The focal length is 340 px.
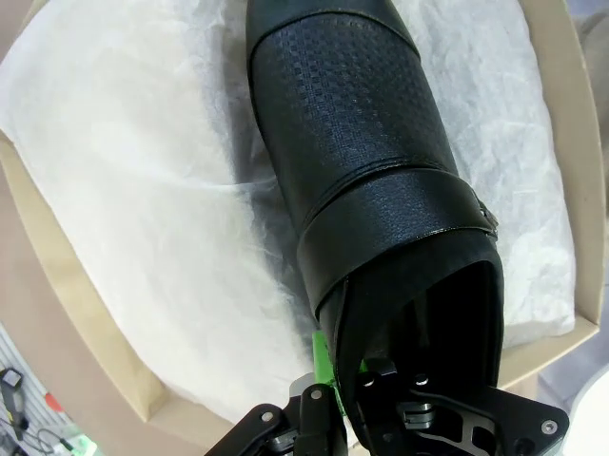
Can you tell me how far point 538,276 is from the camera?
18.8cm

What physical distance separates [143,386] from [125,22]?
0.344m

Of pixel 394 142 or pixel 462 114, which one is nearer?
pixel 394 142

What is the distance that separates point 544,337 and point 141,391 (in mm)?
390

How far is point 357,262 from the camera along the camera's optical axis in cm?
9.4

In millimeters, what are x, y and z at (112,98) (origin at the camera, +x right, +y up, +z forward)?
(-105, 79, 150)

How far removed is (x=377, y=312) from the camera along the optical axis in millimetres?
93

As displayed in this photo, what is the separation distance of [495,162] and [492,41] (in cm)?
7.0

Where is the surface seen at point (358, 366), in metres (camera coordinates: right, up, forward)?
(0.014, -0.036, 0.100)

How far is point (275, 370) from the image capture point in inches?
7.95

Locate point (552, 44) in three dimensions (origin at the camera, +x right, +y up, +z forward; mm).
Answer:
(140, 118, 139)

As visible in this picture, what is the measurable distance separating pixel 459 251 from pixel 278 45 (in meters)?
0.093

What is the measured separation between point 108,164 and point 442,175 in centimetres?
18.0

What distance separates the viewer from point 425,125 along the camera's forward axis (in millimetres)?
109

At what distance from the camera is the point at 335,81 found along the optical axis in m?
0.105

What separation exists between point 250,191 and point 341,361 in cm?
8.8

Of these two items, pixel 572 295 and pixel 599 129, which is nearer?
pixel 599 129

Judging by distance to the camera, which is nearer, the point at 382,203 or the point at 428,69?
the point at 382,203

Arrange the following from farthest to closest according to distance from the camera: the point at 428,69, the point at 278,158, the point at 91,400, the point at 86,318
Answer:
the point at 91,400 → the point at 86,318 → the point at 428,69 → the point at 278,158

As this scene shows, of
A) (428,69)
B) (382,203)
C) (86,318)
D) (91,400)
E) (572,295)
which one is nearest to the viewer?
(382,203)

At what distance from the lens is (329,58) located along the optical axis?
10.5 cm

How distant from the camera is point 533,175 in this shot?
0.568 ft

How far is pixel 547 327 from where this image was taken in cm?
19.9
